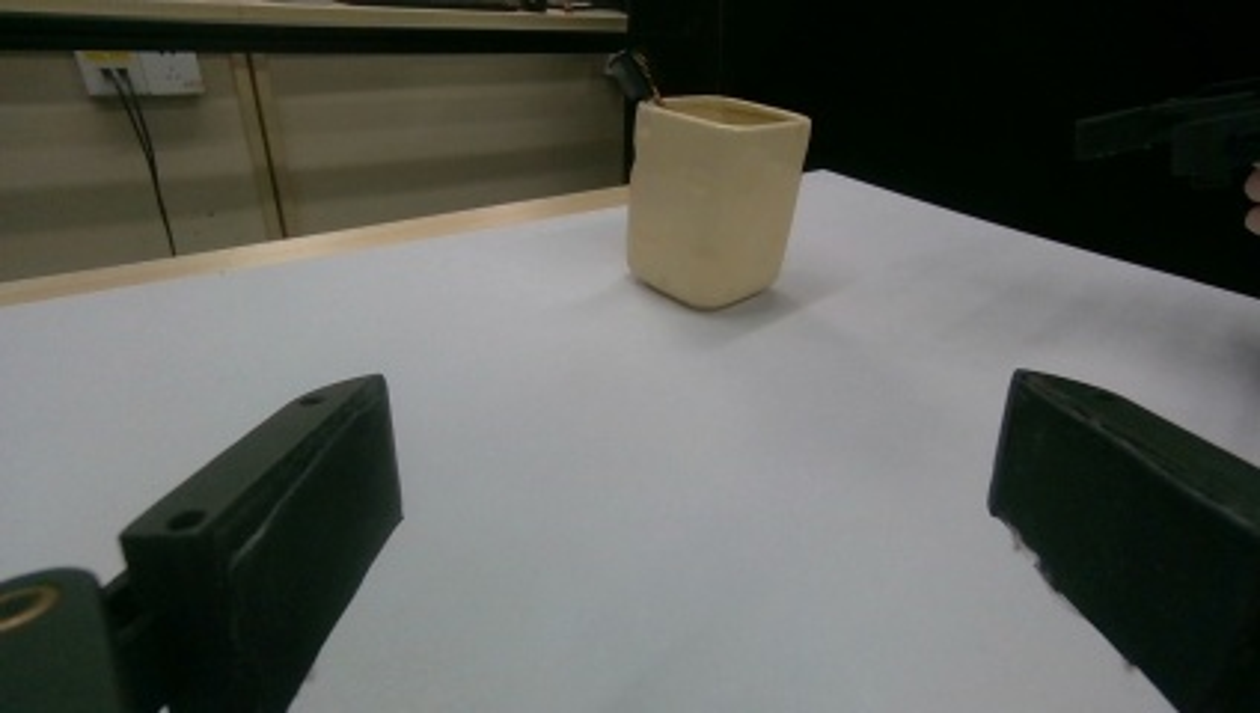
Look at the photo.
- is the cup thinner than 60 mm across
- No
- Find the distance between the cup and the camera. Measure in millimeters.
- 348 mm
